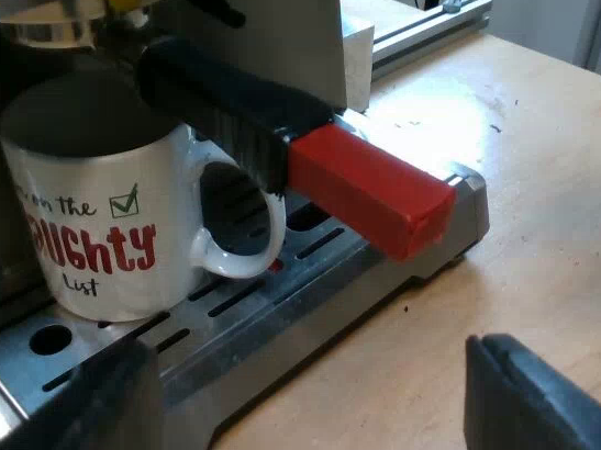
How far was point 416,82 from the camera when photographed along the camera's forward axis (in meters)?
0.643

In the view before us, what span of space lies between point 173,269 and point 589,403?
0.247 meters

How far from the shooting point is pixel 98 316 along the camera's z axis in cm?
32.1

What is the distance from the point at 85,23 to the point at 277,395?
0.214 metres

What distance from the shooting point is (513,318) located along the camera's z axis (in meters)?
0.403

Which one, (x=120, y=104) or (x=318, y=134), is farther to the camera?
(x=120, y=104)

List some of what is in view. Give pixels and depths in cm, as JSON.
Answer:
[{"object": "white mug", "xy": [104, 234], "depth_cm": 28.6}, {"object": "aluminium rail", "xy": [429, 25], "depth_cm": 67.5}]

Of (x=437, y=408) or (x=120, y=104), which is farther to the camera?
(x=437, y=408)

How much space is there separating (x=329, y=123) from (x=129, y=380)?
0.118m

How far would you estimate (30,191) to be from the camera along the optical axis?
0.917 feet

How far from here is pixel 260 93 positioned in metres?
0.204

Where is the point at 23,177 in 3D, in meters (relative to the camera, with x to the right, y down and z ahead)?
(-0.114, -0.020, 0.277)

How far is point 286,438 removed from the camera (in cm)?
33.7

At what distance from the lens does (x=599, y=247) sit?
0.456 m

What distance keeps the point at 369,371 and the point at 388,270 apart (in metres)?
0.058

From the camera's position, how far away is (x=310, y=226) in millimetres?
392

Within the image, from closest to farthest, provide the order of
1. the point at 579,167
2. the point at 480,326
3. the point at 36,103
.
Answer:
the point at 36,103
the point at 480,326
the point at 579,167

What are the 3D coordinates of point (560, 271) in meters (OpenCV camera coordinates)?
(0.170, 0.031, 0.437)
